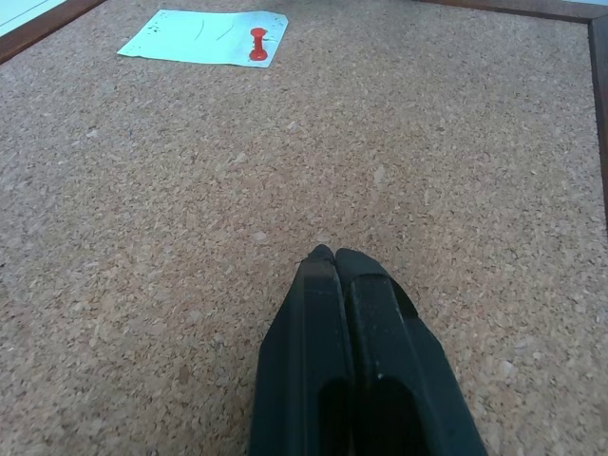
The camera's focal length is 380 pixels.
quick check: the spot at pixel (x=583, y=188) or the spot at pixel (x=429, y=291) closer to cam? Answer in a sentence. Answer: Weighing the spot at pixel (x=583, y=188) against the spot at pixel (x=429, y=291) for camera distance, the nearer is the spot at pixel (x=429, y=291).
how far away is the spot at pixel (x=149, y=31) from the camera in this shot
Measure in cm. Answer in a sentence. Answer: The spot at pixel (x=149, y=31) appears at a camera distance of 19.3 cm.
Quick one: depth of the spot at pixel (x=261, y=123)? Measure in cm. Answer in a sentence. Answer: The distance between the camera and the spot at pixel (x=261, y=123) comes out to 14.5 cm.
